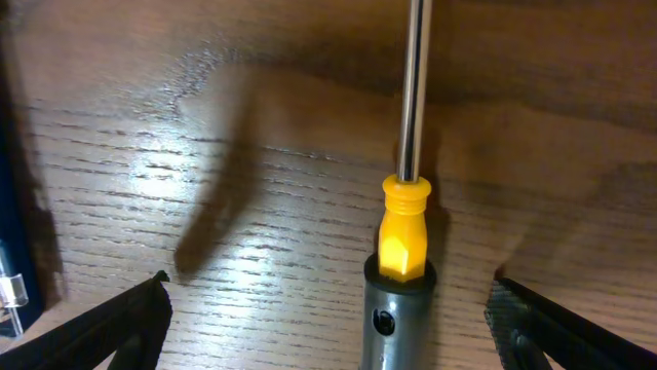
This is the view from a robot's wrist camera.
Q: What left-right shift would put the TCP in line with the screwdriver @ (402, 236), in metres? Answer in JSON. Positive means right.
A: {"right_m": 0.018}
